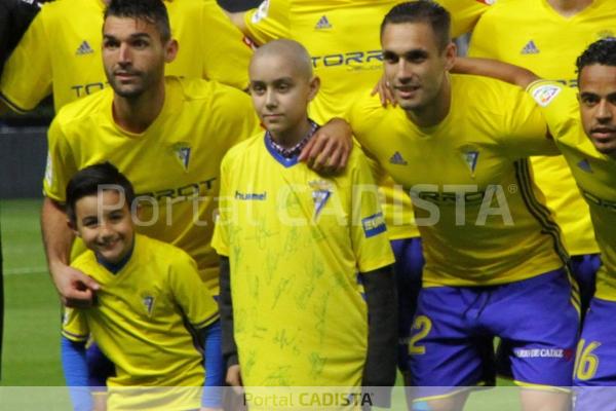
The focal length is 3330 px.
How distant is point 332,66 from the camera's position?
16203mm

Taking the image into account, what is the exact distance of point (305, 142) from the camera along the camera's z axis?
13.3m

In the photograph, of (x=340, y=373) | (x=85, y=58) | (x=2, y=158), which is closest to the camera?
(x=340, y=373)

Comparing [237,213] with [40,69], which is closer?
[237,213]

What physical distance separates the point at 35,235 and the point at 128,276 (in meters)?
18.0

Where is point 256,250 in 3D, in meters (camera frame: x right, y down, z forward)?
(-0.21, 0.18, 13.25)

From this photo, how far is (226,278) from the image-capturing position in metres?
13.6

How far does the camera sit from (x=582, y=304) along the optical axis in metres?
15.6

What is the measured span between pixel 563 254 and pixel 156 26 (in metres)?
2.06

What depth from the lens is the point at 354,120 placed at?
14422 millimetres

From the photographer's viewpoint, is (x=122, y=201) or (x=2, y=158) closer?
(x=122, y=201)

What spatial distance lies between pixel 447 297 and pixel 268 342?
179 centimetres

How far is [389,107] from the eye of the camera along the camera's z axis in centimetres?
1430

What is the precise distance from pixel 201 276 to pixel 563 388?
197 centimetres

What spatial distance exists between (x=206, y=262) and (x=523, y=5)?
206 cm

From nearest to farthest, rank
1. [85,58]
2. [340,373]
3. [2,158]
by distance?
[340,373] < [85,58] < [2,158]

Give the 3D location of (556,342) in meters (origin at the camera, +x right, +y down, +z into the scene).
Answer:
(1.06, 0.58, 14.21)

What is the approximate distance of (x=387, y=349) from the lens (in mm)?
12953

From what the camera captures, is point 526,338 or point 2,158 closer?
point 526,338

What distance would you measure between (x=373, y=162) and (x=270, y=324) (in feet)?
5.67

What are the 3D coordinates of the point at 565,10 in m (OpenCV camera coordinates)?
(1.22, -0.93, 15.87)

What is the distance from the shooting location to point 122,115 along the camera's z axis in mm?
14766

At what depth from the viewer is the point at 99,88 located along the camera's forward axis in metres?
16.0
